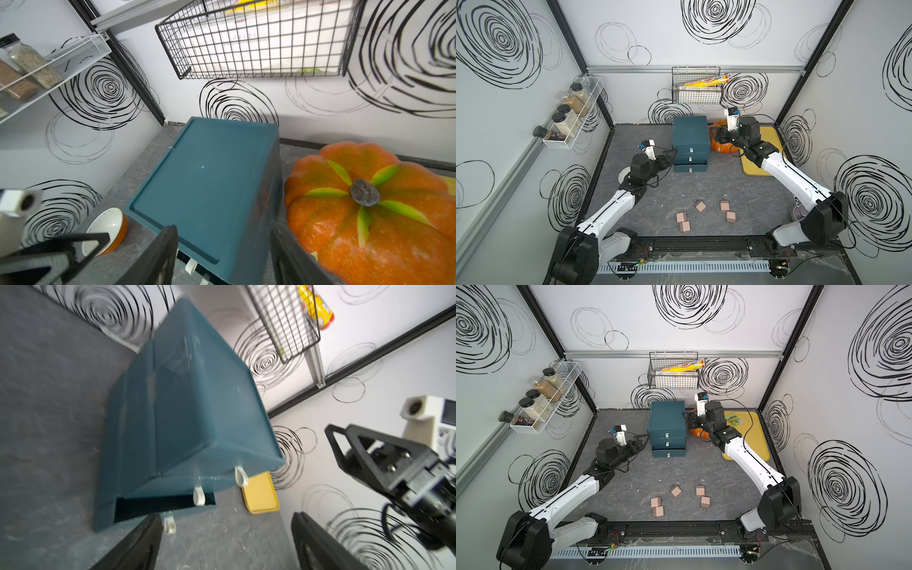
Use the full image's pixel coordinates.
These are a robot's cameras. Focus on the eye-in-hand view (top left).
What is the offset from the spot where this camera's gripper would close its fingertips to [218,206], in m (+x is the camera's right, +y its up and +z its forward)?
(-0.007, -0.026, 0.107)

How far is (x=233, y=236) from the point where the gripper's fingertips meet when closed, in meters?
0.09

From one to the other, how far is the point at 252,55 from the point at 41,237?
827 mm

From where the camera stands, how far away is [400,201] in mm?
220

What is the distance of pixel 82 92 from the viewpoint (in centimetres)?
56.3

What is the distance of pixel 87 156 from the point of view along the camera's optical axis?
601 millimetres

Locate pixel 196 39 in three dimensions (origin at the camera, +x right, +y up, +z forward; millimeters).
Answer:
(-40, 141, 236)

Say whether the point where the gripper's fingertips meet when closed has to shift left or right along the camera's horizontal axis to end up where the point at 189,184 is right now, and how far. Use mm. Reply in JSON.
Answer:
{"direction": "left", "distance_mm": 52}

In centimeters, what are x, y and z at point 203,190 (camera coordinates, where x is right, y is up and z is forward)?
(-2.8, -6.4, 22.4)

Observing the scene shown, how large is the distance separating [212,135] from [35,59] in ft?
1.64

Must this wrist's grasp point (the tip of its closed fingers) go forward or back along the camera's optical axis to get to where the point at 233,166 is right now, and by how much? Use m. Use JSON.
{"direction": "forward", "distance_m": 0.137}

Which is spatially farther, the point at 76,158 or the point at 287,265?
the point at 76,158

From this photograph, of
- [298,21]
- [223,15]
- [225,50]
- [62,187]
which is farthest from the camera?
[62,187]

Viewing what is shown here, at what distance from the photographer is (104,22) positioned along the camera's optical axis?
50.4cm

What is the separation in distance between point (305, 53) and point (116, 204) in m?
0.67

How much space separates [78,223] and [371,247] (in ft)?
2.83

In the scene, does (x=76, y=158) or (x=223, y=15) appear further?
(x=76, y=158)

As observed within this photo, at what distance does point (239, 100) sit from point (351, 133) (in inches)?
12.82

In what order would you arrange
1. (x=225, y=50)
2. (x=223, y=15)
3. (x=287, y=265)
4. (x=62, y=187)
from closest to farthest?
(x=287, y=265) < (x=223, y=15) < (x=225, y=50) < (x=62, y=187)

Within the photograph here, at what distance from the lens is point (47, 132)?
1.661 feet

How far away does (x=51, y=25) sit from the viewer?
1.555ft

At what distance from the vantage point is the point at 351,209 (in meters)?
0.24

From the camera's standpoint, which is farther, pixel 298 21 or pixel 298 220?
pixel 298 220

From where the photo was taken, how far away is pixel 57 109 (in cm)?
51.7

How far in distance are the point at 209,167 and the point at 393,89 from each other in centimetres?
40.2

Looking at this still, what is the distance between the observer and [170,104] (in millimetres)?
740

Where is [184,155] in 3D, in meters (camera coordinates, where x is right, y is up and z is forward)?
(-0.067, -0.023, 0.279)
